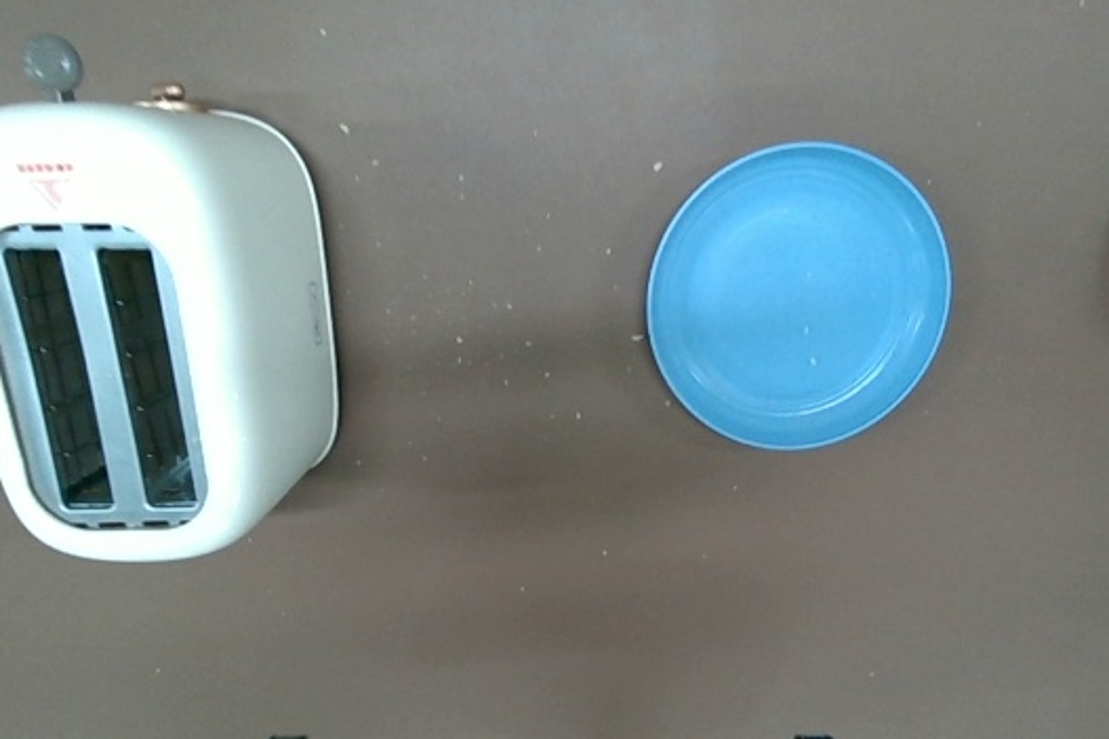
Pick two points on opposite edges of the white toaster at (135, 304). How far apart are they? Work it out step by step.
Actual size ~ 21.6 cm
Endpoints: (111, 104), (167, 559)
Apparent size = sqrt((167 - 111)**2 + (559 - 104)**2) = 458 px
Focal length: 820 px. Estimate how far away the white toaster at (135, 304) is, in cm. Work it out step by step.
Depth = focal length * actual size / apparent size = 820 * 21.6 / 458 = 38.7 cm
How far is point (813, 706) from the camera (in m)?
0.654
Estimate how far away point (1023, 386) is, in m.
0.573
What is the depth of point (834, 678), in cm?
64.6
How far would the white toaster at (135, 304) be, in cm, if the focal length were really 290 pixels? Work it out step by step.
Depth = focal length * actual size / apparent size = 290 * 21.6 / 458 = 13.7 cm
